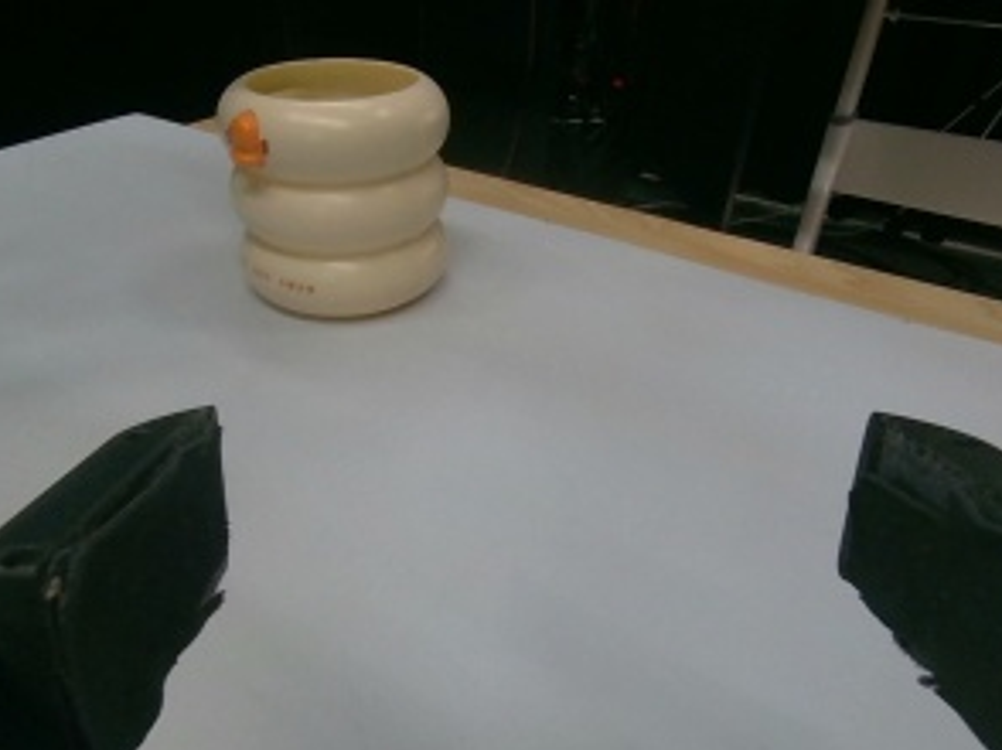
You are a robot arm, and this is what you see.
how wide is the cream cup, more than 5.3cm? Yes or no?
yes
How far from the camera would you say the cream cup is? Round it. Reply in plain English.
The cream cup sits about 31cm away.
